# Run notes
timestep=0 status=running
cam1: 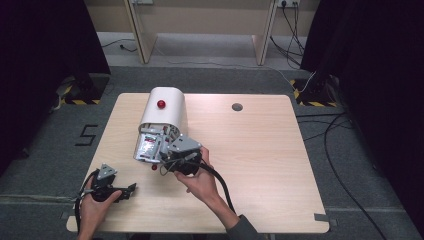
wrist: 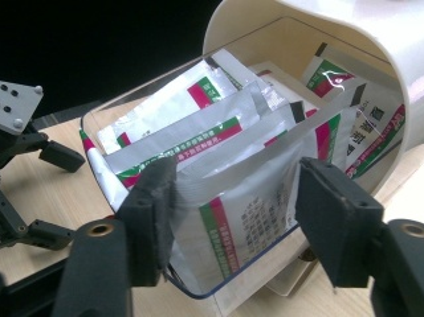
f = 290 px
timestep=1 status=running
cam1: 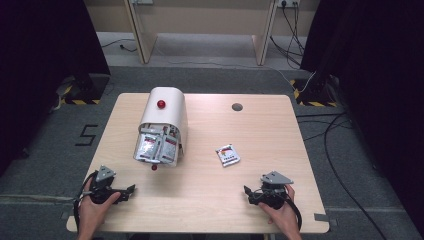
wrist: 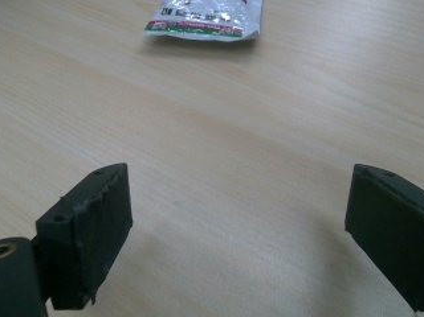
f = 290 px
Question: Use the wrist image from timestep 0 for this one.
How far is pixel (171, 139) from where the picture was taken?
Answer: Roughly 4.8 inches from the viewpoint.

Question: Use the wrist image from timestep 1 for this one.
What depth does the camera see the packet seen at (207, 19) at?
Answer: Somewhere near 6.9 inches.

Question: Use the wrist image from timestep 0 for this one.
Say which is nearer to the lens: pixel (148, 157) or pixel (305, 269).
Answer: Pixel (148, 157) is closer.

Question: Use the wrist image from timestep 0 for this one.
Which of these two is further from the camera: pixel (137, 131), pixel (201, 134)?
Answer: That's pixel (137, 131).

